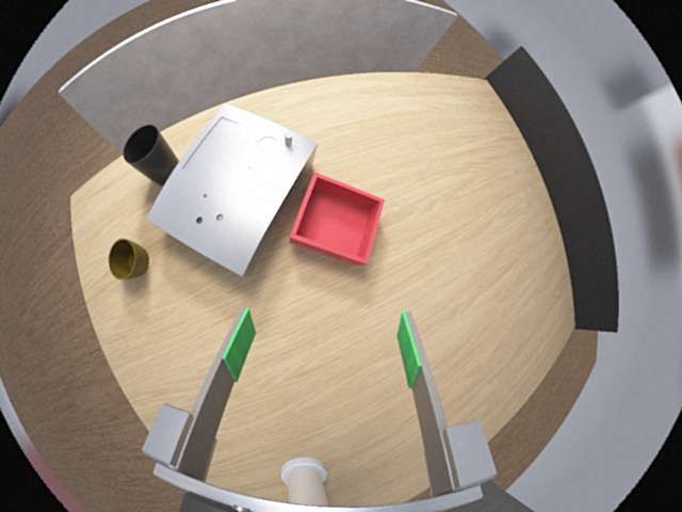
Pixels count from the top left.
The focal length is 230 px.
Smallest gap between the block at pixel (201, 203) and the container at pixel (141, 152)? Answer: Approx. 1.3 inches.
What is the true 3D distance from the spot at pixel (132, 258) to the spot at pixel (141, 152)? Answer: Approx. 7.2 inches.
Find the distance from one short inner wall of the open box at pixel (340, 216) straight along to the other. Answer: Approx. 4.1 inches.
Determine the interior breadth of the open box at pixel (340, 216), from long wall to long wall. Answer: Approx. 3.7 inches.
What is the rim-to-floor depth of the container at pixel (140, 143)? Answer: Approx. 4.0 inches.
